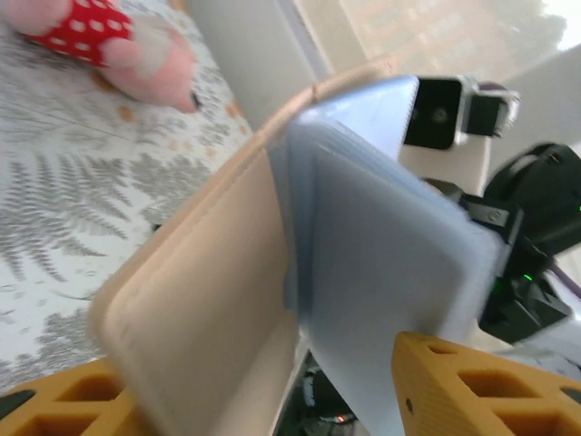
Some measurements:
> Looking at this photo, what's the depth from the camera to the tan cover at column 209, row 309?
About 6.8cm
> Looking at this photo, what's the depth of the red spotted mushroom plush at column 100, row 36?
About 32.5cm
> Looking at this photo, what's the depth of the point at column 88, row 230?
About 30.5cm
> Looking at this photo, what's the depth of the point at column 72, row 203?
About 30.2cm
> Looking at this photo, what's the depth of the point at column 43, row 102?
About 31.5cm
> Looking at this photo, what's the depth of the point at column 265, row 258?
About 8.8cm
